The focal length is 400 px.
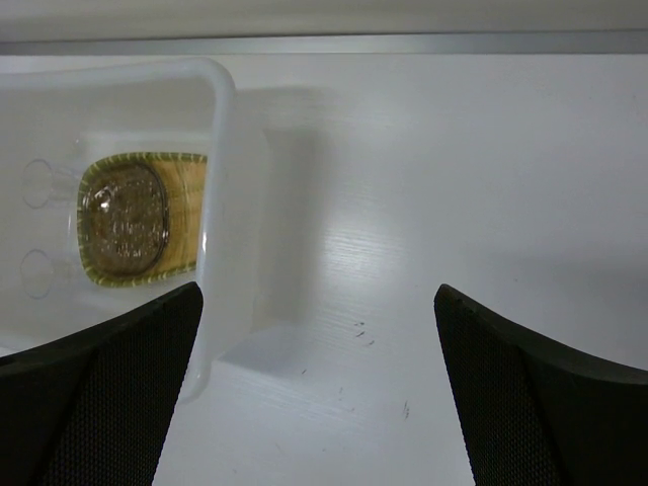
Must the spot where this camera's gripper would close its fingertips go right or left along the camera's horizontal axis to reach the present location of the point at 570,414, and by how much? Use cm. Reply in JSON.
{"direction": "right", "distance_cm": 4.5}

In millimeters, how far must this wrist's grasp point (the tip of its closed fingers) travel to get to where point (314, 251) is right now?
292

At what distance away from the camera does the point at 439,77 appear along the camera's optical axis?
0.40 metres

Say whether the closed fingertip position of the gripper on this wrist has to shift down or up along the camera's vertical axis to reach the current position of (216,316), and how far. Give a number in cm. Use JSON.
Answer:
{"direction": "down", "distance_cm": 4.5}

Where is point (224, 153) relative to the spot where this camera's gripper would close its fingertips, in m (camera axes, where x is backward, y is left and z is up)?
(-0.175, 0.083, 0.090)

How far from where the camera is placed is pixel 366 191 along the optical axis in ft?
1.38

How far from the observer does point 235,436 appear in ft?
1.56

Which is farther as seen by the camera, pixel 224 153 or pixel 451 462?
pixel 451 462

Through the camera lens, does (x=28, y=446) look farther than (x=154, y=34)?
No

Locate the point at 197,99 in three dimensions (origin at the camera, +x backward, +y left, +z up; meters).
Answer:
(-0.404, 0.138, 0.144)

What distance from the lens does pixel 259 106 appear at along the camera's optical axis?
46.7 centimetres

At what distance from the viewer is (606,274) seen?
1.125ft

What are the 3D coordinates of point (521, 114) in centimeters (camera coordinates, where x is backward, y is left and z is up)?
(-36.9, -17.7, 11.7)

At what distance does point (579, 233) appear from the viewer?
1.150 ft

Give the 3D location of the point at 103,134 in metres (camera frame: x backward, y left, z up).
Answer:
(-0.542, 0.316, 0.146)

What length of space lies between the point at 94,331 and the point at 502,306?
0.35m

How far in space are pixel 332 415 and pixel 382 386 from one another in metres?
0.07

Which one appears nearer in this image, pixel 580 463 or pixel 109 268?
pixel 580 463

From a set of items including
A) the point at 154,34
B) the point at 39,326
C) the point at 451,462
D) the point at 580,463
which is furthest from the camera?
the point at 154,34

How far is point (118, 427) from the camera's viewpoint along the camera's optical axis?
3.63 inches

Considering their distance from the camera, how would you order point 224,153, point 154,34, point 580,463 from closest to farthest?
point 580,463 → point 224,153 → point 154,34

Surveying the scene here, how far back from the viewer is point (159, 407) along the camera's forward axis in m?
0.11

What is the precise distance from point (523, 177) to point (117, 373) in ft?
1.21

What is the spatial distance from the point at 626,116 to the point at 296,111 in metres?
0.32

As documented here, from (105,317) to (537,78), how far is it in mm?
579

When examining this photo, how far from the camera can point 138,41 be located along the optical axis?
53.8cm

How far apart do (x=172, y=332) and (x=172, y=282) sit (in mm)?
379
